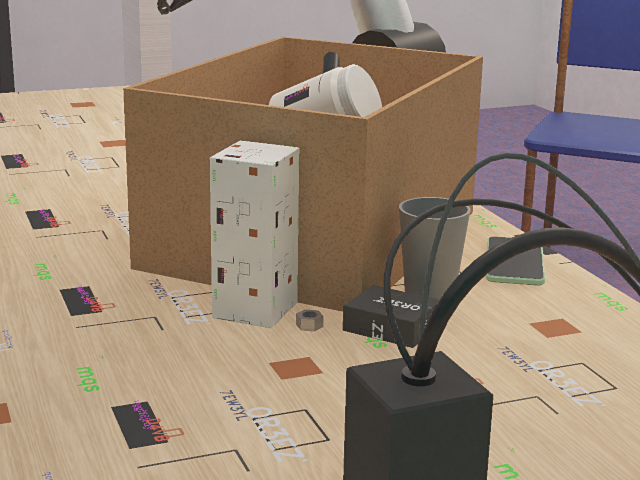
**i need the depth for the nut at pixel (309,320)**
I'd estimate 1.20m.

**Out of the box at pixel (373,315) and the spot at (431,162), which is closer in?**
The box at pixel (373,315) is the nearer one.

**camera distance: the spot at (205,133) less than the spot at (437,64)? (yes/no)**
yes

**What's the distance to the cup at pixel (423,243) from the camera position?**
It's roughly 1.23m from the lens.

